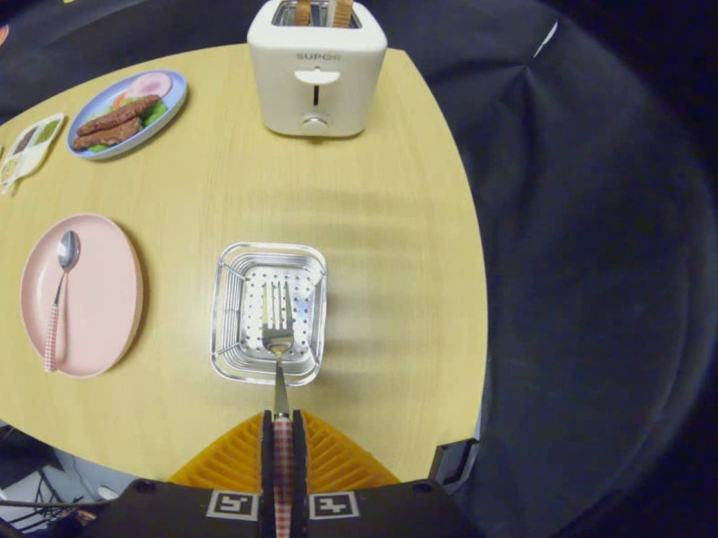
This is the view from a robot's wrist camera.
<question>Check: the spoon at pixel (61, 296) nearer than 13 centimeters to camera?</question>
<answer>Nope.</answer>
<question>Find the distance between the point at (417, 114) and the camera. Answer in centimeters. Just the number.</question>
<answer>37.2</answer>
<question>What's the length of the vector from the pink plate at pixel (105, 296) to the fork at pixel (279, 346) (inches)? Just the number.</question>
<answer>8.4</answer>
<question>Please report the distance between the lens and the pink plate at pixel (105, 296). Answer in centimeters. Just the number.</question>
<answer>23.4</answer>
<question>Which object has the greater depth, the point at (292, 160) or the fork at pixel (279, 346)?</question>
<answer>point at (292, 160)</answer>
